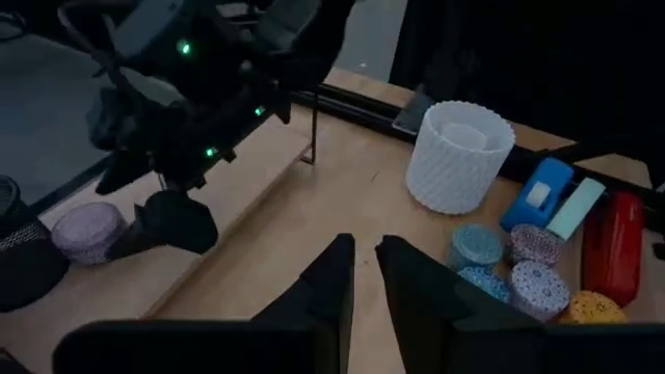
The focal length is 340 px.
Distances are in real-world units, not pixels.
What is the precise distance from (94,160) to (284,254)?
168.7 centimetres

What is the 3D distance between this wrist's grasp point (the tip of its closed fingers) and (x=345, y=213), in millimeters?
377

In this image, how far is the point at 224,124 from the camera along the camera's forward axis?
30.3 cm

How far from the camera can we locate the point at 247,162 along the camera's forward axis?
48.8 centimetres

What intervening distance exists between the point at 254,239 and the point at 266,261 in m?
0.039

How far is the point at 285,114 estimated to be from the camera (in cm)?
34.4

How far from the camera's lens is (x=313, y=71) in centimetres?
30.9

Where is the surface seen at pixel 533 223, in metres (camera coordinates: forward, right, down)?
(0.450, 0.267, 0.046)

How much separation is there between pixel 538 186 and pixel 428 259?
18.13 inches

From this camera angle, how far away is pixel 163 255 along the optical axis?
375 mm

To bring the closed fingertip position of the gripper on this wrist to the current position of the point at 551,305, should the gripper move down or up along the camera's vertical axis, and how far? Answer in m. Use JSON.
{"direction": "down", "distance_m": 0.108}

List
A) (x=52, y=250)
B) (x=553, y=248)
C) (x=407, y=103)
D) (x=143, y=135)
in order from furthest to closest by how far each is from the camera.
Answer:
1. (x=407, y=103)
2. (x=553, y=248)
3. (x=52, y=250)
4. (x=143, y=135)

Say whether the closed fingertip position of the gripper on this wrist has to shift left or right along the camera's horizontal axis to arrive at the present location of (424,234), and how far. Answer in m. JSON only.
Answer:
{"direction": "right", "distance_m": 0.114}

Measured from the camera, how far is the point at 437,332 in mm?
63

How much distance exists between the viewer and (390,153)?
589 millimetres

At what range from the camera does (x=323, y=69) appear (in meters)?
0.317

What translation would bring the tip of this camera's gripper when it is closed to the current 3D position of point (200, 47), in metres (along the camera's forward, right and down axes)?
(0.143, -0.112, -0.127)

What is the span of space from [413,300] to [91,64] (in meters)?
2.955

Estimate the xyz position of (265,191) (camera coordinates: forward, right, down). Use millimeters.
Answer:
(458, -95, 2)

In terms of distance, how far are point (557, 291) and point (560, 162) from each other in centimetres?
21.0

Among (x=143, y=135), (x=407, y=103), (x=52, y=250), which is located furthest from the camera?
(x=407, y=103)

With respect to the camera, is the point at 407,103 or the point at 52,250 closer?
the point at 52,250

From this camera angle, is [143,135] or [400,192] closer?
[143,135]

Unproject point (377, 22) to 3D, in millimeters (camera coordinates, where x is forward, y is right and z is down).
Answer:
(2784, 354, -1393)

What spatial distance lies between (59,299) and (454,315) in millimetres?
410

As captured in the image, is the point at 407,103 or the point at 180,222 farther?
the point at 407,103

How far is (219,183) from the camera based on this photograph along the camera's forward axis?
45.6 cm
